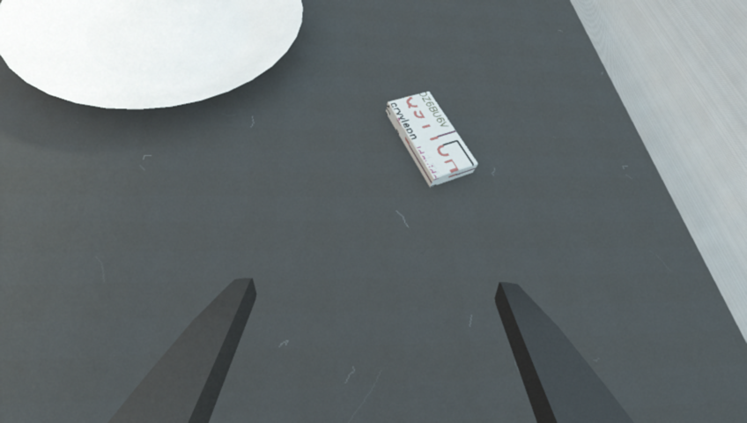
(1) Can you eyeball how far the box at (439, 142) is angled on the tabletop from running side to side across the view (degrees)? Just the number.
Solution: 66
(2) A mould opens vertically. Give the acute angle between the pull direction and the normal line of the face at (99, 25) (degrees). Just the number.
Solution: 0
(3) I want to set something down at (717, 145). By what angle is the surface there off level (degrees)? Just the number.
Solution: 90
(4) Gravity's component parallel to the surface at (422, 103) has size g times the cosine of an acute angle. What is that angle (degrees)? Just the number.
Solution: 90
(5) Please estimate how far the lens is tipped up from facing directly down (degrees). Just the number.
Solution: 29
